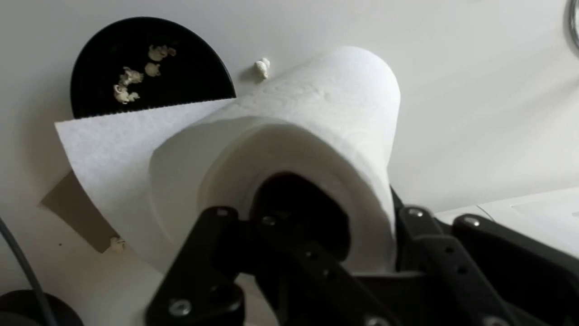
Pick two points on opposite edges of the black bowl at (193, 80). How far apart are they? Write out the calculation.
True size: about 15.5 cm
Edges: (72, 72), (215, 53)
Size in the image = sqrt((215 - 72)^2 + (72 - 53)^2) = 144 px
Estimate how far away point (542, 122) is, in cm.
40.7
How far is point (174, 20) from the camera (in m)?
0.387
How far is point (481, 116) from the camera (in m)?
0.407
